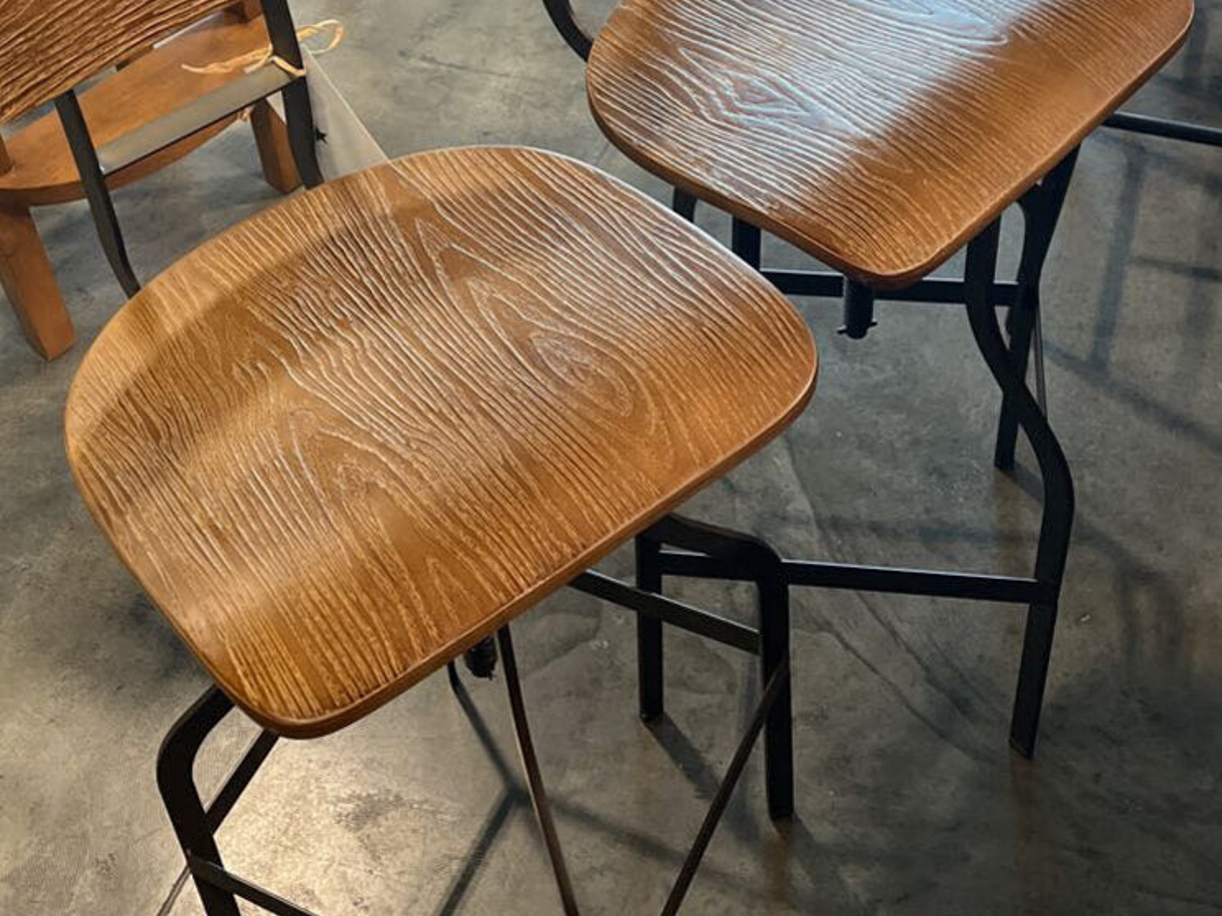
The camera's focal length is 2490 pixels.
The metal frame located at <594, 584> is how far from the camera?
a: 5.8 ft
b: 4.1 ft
a
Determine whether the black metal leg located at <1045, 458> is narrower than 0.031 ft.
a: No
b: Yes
a
